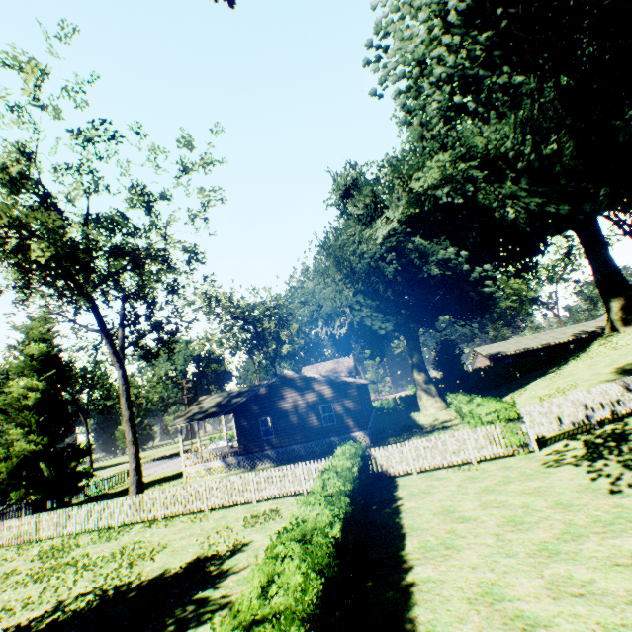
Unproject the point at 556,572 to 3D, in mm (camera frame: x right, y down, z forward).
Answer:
(4535, 4835, 5963)

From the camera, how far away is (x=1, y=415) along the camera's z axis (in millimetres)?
23956

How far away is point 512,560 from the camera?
6590 millimetres

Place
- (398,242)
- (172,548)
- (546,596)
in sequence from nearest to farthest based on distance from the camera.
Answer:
(546,596), (172,548), (398,242)

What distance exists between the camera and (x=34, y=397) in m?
24.2

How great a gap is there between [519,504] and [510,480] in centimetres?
215

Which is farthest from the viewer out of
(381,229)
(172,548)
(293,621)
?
(381,229)

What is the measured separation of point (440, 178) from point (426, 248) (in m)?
5.53

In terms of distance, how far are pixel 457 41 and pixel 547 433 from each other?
15744 mm

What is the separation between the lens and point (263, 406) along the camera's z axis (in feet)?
83.0

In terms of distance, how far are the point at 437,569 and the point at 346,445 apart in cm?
791

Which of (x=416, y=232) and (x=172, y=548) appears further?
(x=416, y=232)

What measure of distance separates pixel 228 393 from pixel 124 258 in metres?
16.5

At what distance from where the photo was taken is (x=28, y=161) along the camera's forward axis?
48.7 feet

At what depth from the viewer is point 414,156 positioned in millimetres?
25789

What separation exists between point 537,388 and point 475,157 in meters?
18.8

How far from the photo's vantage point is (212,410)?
26800mm

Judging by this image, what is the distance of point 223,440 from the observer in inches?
1623

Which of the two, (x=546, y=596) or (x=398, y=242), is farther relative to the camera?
(x=398, y=242)

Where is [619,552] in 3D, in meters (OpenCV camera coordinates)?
(5.87, 4.57, 6.11)

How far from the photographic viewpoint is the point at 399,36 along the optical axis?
10.3 m

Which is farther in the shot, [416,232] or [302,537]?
[416,232]

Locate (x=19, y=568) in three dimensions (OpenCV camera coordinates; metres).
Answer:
(-12.45, 10.60, 13.25)
